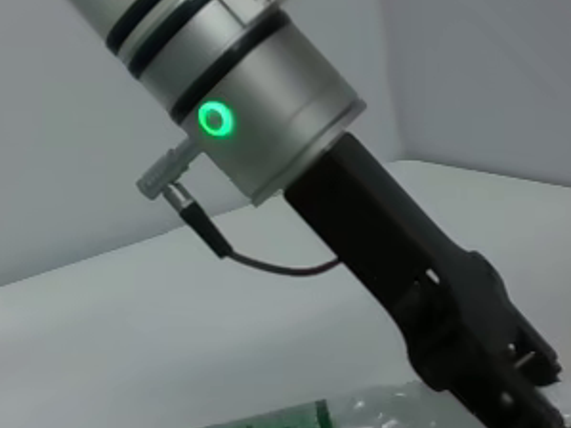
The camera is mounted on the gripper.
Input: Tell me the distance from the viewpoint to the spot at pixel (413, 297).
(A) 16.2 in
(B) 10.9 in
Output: (A) 16.2 in
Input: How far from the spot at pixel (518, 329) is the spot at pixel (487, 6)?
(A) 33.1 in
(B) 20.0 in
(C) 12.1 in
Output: (B) 20.0 in
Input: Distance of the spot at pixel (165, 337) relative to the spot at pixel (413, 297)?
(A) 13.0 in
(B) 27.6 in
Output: (A) 13.0 in
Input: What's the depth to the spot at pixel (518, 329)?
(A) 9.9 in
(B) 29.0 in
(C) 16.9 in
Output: (C) 16.9 in
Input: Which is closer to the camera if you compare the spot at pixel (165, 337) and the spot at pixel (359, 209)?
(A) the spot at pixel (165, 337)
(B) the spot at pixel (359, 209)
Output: (B) the spot at pixel (359, 209)
